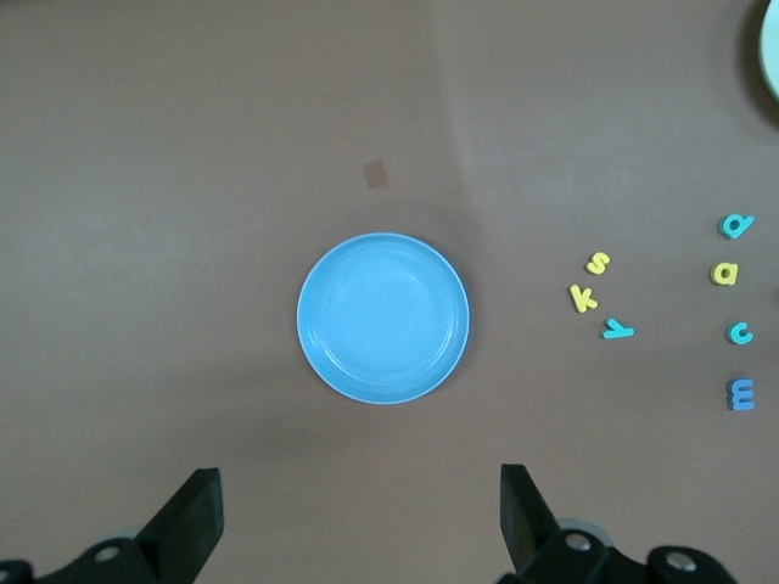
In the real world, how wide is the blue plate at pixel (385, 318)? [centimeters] 19.9
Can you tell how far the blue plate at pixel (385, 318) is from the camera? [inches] 21.9
